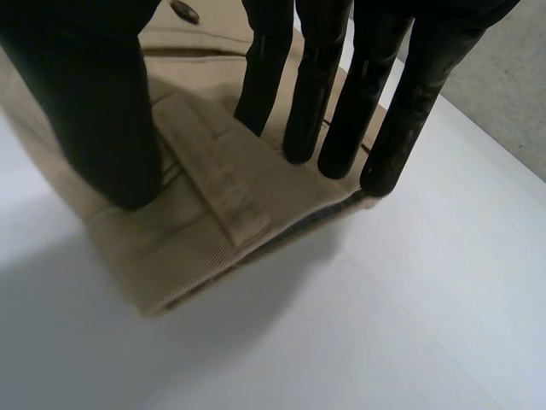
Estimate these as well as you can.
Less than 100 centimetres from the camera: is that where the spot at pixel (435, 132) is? Yes
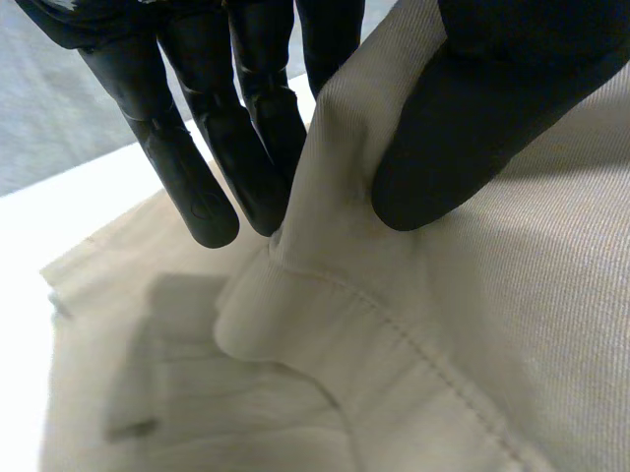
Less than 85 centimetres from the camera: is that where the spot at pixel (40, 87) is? Yes
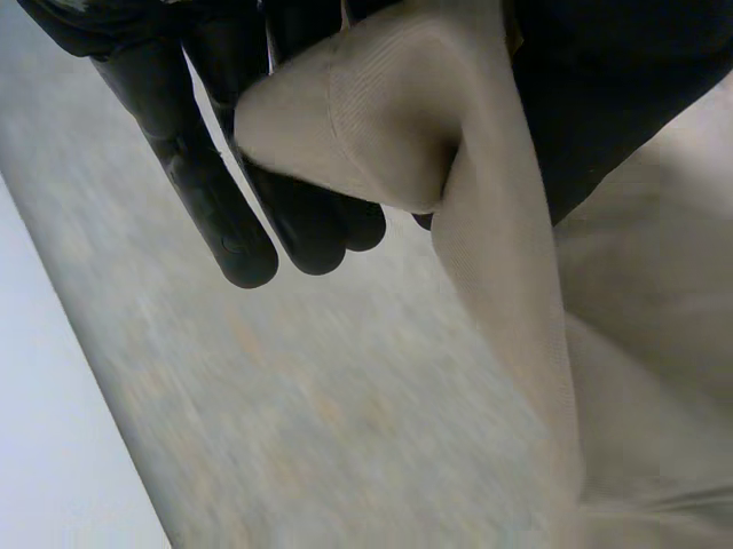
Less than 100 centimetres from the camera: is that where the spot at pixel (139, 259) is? Yes
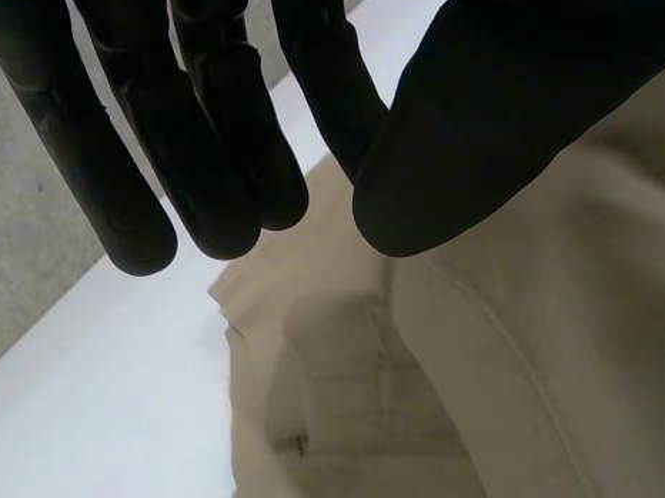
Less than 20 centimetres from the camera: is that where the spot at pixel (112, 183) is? Yes
